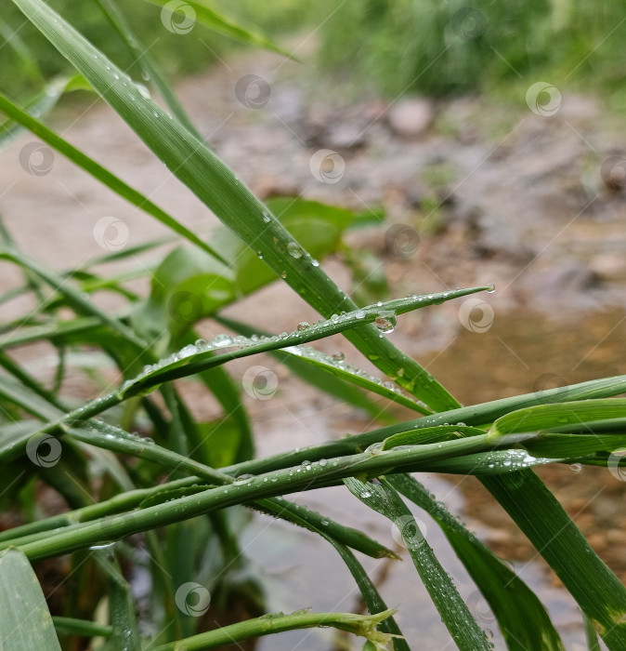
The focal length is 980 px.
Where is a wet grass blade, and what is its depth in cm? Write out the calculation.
Location: (284, 625)
Edge pixels: (150, 649), (392, 612)
Apparent size = √((392 − 150)² + (649 − 612)²) = 245 px
Real size ≈ 7.6 cm
Distance = focal length × real size / apparent size = 980 × 7.6 / 245 = 30.4 cm
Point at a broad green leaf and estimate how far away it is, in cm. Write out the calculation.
Location: (423, 563)
Edge pixels: (351, 477), (485, 650)
Apparent size = √((485 − 351)² + (650 − 477)²) = 219 px
Real size ≈ 6.8 cm
Distance = focal length × real size / apparent size = 980 × 6.8 / 219 = 30.4 cm
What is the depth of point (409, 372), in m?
0.327
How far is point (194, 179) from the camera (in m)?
0.325
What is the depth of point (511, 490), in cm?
30.7
